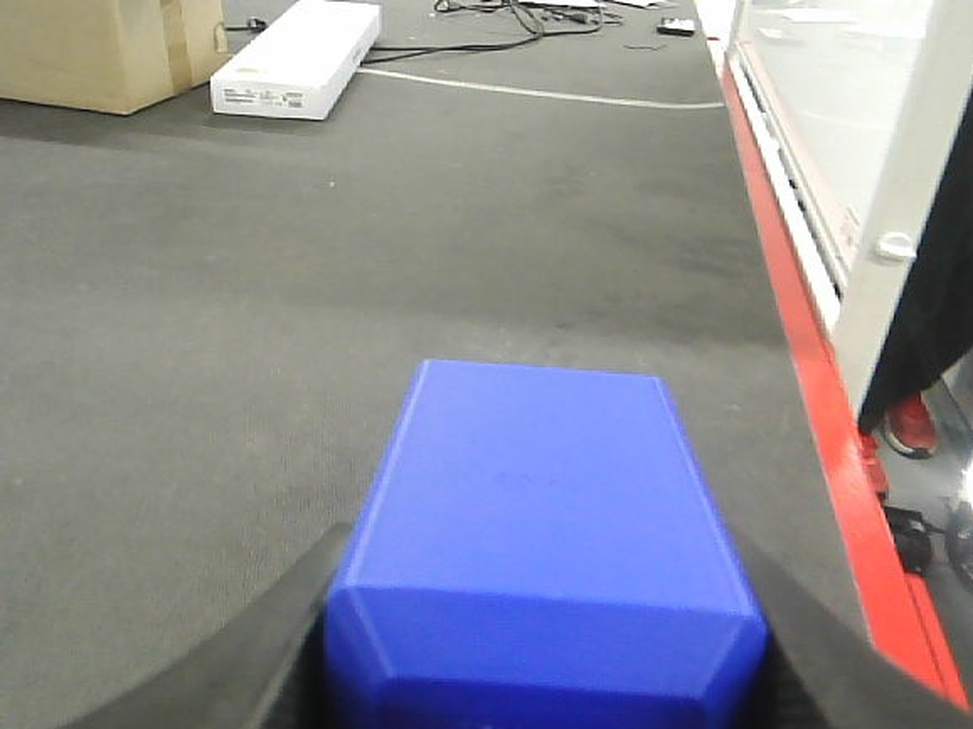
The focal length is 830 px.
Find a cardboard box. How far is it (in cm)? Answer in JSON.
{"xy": [88, 54], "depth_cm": 99.1}
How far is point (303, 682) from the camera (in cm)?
8.6
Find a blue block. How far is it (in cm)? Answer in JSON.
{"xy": [544, 613], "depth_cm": 8.6}
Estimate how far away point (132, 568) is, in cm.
41.6
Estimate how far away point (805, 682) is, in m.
0.080
